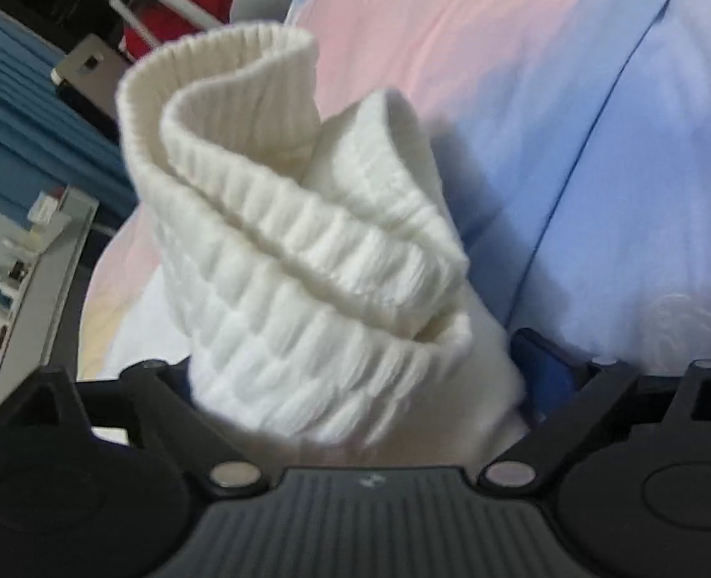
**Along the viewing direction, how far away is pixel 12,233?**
I'd estimate 180 cm.

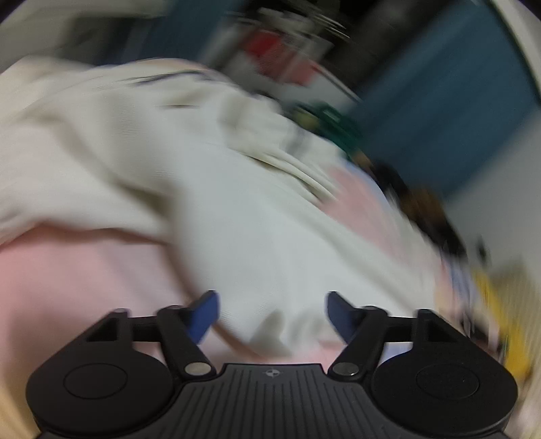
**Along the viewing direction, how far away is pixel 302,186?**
I'd estimate 39 cm.

